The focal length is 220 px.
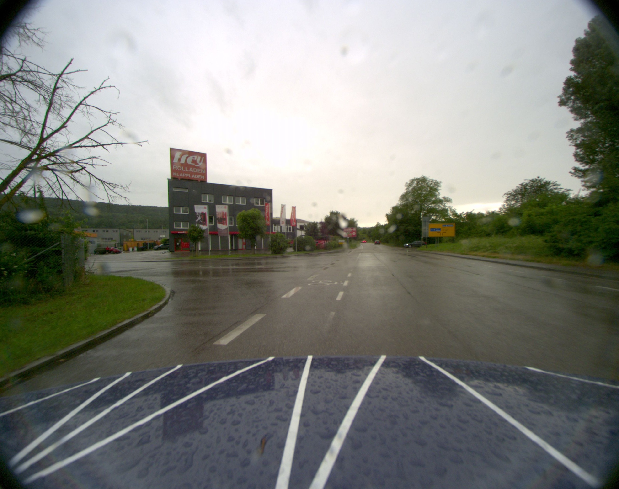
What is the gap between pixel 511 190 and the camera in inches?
1844

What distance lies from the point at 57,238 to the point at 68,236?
1.52 m

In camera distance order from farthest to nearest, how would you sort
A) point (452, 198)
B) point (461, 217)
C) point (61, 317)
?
point (452, 198), point (461, 217), point (61, 317)

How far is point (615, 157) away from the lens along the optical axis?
17803 mm

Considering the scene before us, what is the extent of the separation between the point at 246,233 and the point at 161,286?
19.3m

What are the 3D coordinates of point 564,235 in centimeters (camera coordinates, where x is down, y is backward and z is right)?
(-60, -1173, 1367)

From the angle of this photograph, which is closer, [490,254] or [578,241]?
[578,241]

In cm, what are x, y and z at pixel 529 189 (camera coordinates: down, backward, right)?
(-1208, -4575, 4610)

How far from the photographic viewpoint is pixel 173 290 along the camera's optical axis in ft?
29.3

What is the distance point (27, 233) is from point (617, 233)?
22.4 metres

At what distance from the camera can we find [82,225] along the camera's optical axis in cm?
871

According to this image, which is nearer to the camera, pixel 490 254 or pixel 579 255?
pixel 579 255

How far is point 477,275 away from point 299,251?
27062 millimetres

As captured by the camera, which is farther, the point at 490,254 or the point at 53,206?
the point at 490,254

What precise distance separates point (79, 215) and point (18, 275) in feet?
20.8

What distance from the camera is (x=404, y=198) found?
1896 inches

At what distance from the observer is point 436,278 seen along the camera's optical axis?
9157 millimetres

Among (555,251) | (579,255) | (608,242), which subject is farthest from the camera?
(555,251)

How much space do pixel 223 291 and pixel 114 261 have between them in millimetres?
24497

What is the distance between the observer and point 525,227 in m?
21.6

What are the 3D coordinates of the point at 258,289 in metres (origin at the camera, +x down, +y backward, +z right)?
(1.64, -8.32, -2.01)

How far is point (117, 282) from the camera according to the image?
35.7ft

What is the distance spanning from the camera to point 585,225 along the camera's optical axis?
10.7 meters
